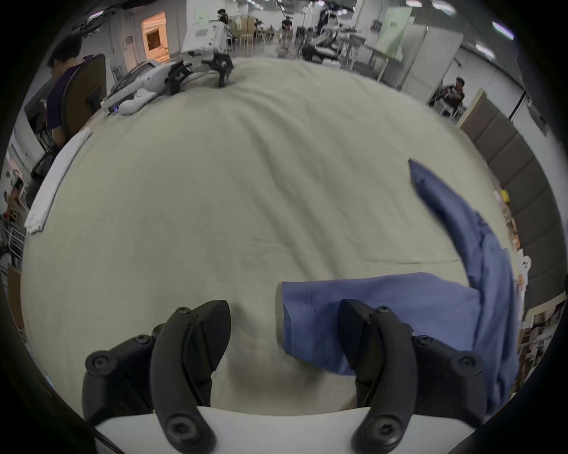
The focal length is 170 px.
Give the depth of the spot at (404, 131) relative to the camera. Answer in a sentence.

Its depth is about 0.269 m.

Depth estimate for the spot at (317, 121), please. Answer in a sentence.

The depth is 0.226 m.

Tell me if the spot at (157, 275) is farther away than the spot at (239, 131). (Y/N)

N

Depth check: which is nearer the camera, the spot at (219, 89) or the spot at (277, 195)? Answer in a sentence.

The spot at (277, 195) is nearer the lens.

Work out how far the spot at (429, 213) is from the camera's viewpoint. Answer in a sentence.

I'd say 0.174 m.

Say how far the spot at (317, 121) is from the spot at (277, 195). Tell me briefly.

approx 0.164 m

